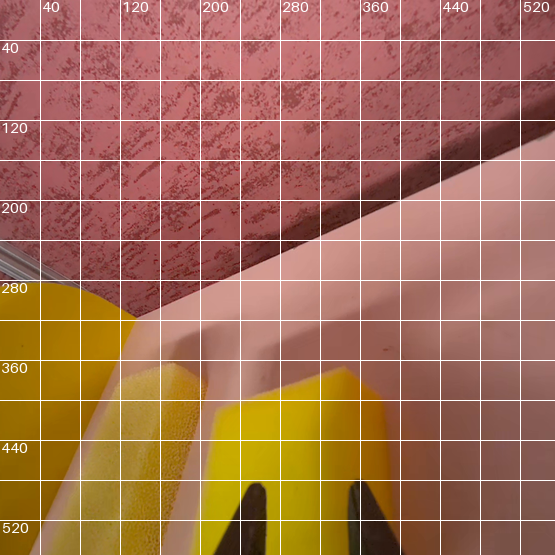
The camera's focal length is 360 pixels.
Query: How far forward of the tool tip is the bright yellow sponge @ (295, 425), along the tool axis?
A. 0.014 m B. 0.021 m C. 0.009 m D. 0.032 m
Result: D. 0.032 m
